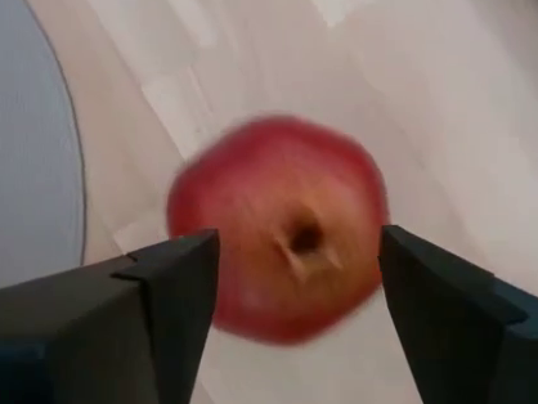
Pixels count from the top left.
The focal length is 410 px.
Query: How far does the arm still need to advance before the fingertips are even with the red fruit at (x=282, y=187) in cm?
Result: 1.1 centimeters
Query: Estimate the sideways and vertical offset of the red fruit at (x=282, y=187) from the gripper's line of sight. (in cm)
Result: left 0.5 centimeters; up 1.2 centimeters
